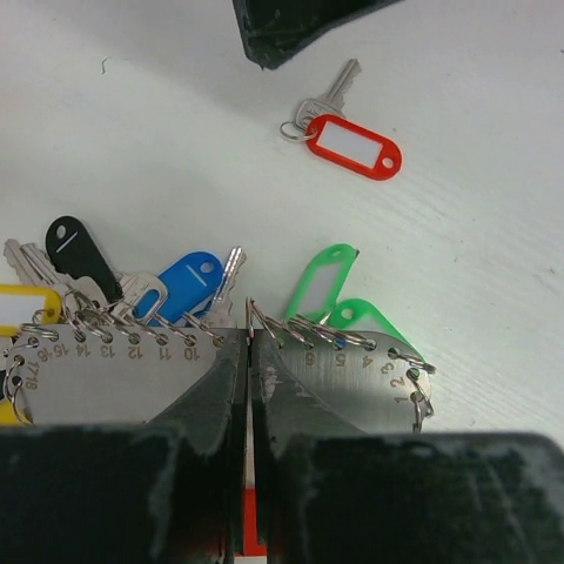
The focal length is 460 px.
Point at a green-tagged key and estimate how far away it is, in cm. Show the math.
Location: (316, 294)
Edge pixels: (303, 275), (340, 291)
Size in pixels = sqrt((340 - 303)**2 + (291 - 275)**2) = 40 px
True size ~ 1.7 cm
Depth = focal length * true size / size in pixels = 460 * 1.7 / 40 = 19.6 cm
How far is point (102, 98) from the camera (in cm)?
22.9
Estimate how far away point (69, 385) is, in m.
0.159
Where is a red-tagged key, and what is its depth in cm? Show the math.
Location: (363, 152)
Edge pixels: (308, 127), (400, 168)
Size in pixels = sqrt((400 - 308)**2 + (168 - 127)**2) = 101 px
True size ~ 4.9 cm
Depth = focal length * true size / size in pixels = 460 * 4.9 / 101 = 22.3 cm
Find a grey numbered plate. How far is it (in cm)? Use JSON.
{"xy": [92, 381], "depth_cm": 15.9}
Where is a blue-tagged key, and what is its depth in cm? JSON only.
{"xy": [192, 281], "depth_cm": 20.0}
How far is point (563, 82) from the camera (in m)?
0.238
